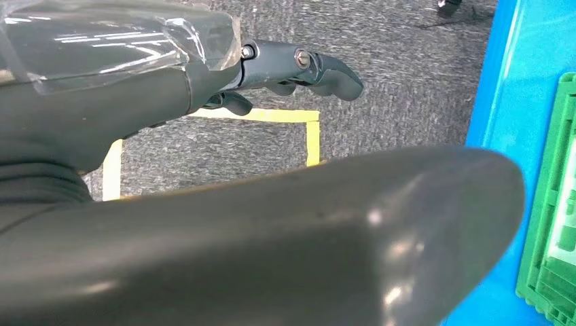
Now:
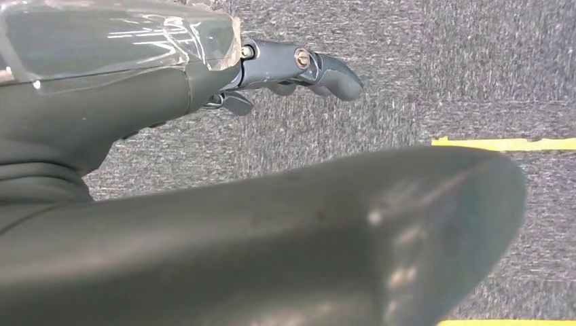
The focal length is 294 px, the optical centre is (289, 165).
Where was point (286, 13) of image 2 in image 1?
out of view
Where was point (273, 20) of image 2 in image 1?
out of view
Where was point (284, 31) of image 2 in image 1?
out of view
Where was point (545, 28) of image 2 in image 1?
out of view
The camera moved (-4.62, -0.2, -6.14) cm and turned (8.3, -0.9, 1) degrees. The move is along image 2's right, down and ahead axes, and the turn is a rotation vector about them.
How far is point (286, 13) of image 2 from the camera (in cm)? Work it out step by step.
In image 1: out of view, so can't triangulate
Estimated depth ≈ 57.8 cm
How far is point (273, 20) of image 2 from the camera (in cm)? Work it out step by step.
In image 1: out of view, so can't triangulate
Estimated depth ≈ 58.1 cm
